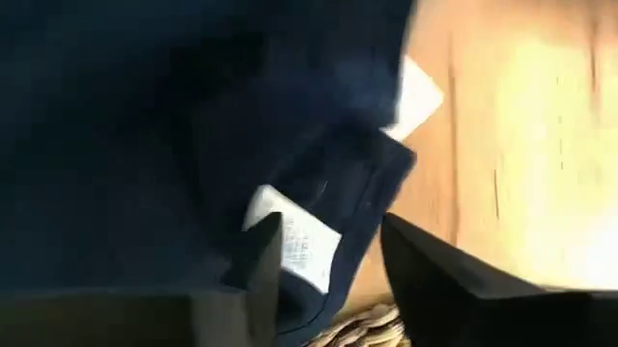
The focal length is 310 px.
How far does the surface at (59, 241) lie from the point of view of this shot in cm? No need to be exact. Just the number.

12

The surface at (380, 93) is how far from the camera in cm? No need to be exact. Just the number.

13

Is the separation between the surface at (314, 247) and the camera under 5.5 centimeters? True or false?

False

how far is it the surface at (273, 182) to the surface at (380, 93)
Report lengths in cm. No need to be exact. Just the number.

6

Camera distance of the surface at (263, 173) in cm? No need to be exact. Just the number.

13

